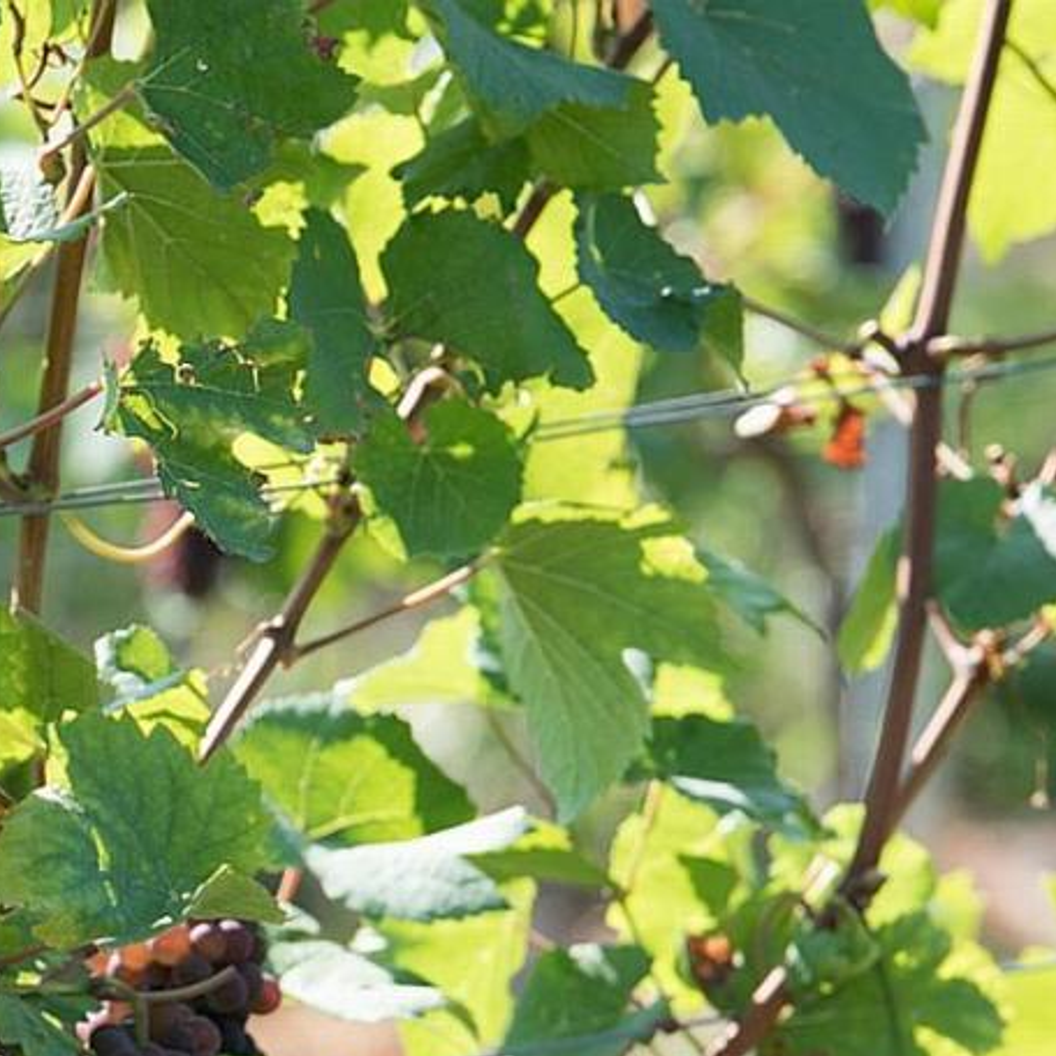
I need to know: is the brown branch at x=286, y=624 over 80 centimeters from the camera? Yep.
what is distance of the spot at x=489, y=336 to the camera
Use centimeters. 162.1 centimeters.
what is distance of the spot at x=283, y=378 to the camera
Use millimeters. 1555 millimeters.
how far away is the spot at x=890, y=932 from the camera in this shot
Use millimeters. 1878 millimeters.
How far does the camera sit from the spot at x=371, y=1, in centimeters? 161.0 centimeters.
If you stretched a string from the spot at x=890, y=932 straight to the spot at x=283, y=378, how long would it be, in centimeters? 46.3 centimeters.
